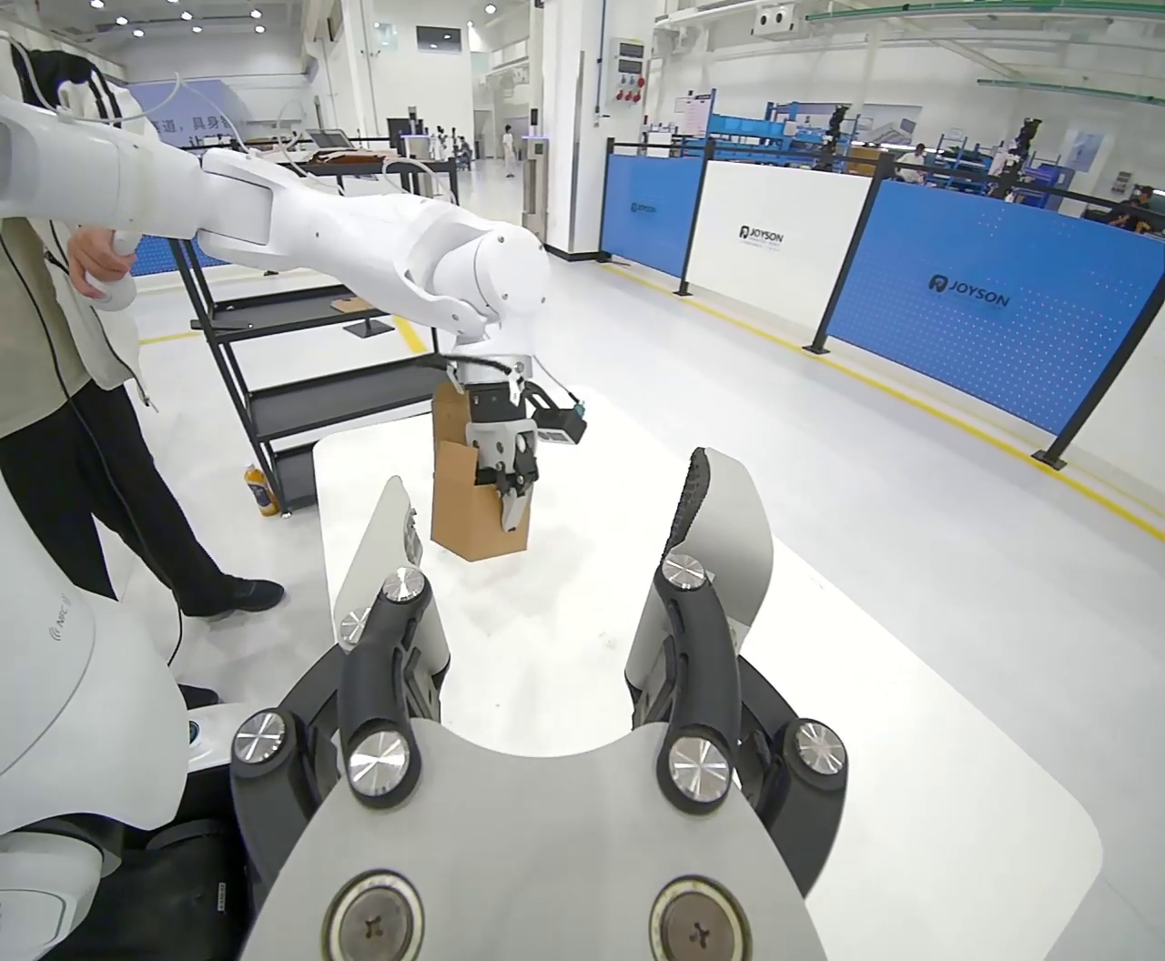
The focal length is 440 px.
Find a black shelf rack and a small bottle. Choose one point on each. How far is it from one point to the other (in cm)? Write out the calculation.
Black shelf rack: at (328, 406), depth ~ 148.5 cm
Small bottle: at (262, 487), depth ~ 150.3 cm
Gap across the image ~ 35.6 cm
Depth gap = 150.3 - 148.5 = 1.8 cm
Straight-line distance = sqrt(gap across the image**2 + depth gap**2) = sqrt(35.6**2 + 1.8**2) = 35.6 cm
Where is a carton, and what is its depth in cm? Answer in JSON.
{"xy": [460, 520], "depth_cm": 49.8}
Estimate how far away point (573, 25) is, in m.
3.19
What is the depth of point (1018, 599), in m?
1.31
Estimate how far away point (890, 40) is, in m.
3.33
